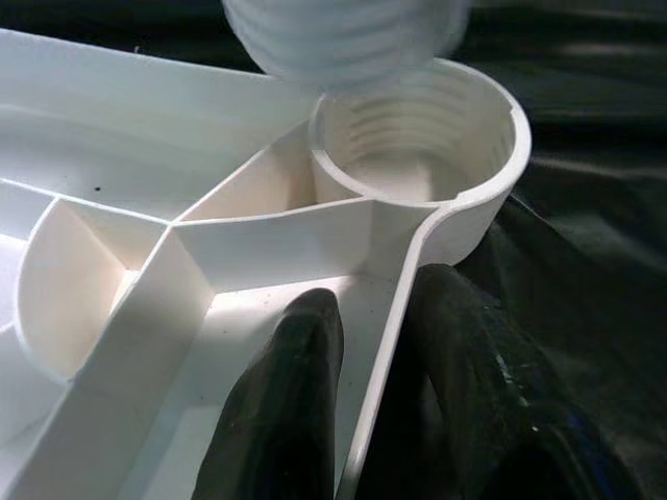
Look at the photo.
distance from camera to pixel 459,80 in inches?
Answer: about 5.2 in
does pixel 212,346 exceed 7.5 in in distance from the camera
(yes/no)
Answer: no
Can you estimate how far pixel 39,446 is from pixel 73,169 in inches?
Answer: about 5.5 in
Pixel 39,446 nearer to the lens than pixel 603,261? (yes/no)
Answer: yes
Camera distance of pixel 114,224 in inches?
Answer: about 5.0 in
Checking: how far is pixel 73,169 from my camera right now in inches?
Answer: about 7.3 in
